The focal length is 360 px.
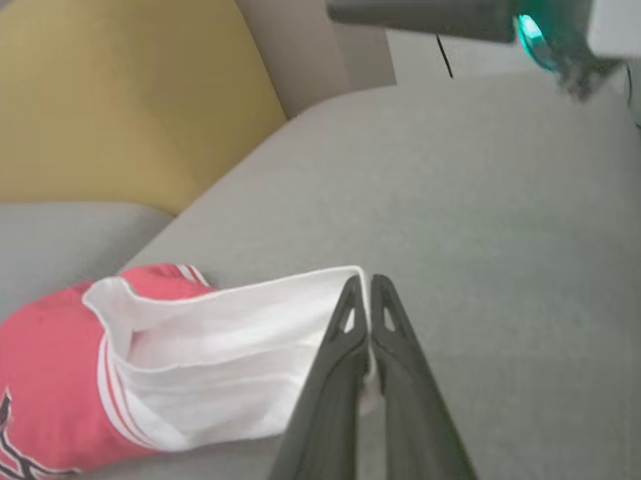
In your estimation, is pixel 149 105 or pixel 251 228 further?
pixel 149 105

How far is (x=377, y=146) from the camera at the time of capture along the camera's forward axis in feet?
1.394

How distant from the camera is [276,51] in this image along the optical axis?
2.486 ft

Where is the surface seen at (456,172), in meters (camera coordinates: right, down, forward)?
(0.132, -0.066, 0.335)

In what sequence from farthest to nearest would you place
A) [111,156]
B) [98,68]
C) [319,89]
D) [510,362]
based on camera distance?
[319,89] → [111,156] → [98,68] → [510,362]

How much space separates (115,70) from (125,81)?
0.018 metres

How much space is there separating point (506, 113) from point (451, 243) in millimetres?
232

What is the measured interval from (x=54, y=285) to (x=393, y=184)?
49.3cm

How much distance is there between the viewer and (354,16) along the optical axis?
18.7 cm

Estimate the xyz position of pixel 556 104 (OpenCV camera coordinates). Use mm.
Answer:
(277, -161, 389)

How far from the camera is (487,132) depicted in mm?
375

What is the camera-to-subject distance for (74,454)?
0.612 ft

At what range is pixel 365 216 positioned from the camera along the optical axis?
0.320m

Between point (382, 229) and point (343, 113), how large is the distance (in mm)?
334

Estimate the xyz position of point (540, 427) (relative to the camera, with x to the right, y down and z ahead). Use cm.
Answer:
(11.2, 9.7, 16.3)

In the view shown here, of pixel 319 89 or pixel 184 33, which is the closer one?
pixel 184 33

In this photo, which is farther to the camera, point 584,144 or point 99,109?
point 99,109

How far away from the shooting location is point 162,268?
290 mm

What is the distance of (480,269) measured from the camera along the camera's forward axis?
0.242m

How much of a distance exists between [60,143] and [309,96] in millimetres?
490

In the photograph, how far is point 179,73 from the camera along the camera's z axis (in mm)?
595

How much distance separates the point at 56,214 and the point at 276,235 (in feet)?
2.147

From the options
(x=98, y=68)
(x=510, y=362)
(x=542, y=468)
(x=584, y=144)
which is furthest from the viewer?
(x=98, y=68)
